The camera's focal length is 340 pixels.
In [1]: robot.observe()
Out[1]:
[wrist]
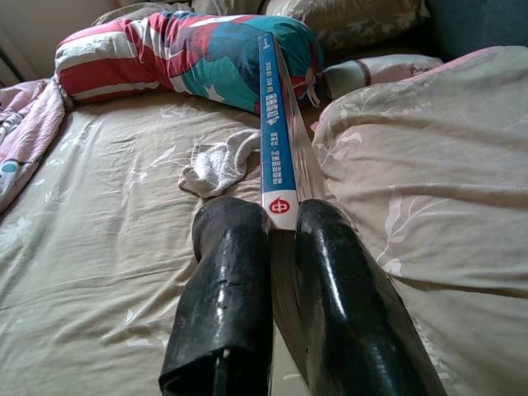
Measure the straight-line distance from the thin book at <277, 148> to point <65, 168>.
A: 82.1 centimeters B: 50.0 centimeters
A

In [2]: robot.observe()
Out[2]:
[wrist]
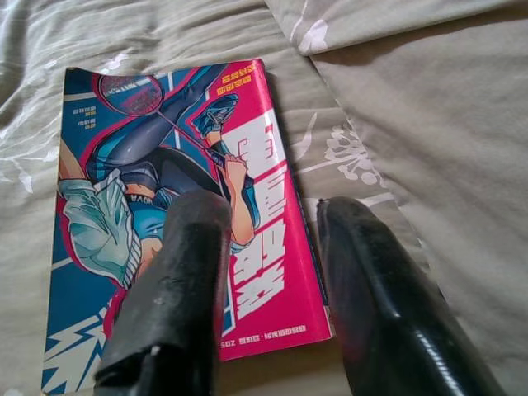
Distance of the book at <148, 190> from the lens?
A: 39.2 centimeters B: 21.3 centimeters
B

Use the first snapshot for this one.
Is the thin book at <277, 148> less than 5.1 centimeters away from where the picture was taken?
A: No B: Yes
A

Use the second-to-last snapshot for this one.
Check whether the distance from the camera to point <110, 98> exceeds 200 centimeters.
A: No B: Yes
A

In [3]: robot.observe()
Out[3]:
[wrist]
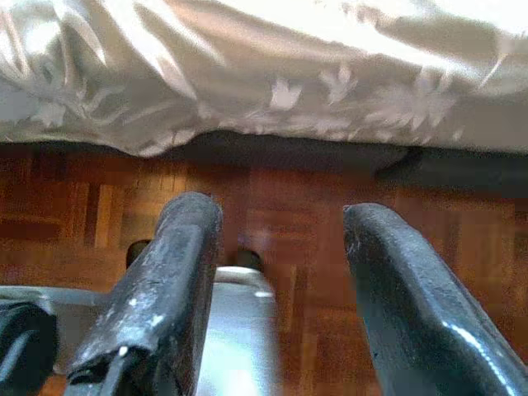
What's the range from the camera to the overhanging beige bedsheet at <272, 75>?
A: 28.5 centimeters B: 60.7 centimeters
A

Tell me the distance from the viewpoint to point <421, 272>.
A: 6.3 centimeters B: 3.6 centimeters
A

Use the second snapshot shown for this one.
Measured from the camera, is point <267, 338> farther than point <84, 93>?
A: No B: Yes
A

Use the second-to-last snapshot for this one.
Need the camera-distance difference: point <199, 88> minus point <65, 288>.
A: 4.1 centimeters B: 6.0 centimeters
B

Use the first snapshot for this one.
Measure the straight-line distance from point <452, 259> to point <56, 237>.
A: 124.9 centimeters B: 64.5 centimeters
B

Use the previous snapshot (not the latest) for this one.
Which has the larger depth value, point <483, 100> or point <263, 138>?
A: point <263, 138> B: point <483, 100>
A

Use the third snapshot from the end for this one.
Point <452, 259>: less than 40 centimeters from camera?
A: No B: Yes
B

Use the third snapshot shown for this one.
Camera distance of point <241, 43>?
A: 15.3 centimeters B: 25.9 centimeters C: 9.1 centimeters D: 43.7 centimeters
B

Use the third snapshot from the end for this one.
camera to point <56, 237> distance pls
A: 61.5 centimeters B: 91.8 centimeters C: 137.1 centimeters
A

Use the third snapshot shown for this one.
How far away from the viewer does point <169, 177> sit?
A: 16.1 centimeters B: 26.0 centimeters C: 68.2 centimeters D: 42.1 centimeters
C

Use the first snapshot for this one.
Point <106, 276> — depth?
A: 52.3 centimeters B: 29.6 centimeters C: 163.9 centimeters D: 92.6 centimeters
A

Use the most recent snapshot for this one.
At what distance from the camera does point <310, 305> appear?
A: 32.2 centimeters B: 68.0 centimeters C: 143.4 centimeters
B

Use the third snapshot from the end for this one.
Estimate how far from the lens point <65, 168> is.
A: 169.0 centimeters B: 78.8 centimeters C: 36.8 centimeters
B

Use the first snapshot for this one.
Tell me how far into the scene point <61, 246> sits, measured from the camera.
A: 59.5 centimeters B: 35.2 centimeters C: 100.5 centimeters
A

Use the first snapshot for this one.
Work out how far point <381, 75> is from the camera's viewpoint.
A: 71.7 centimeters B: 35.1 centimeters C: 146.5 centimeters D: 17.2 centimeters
A

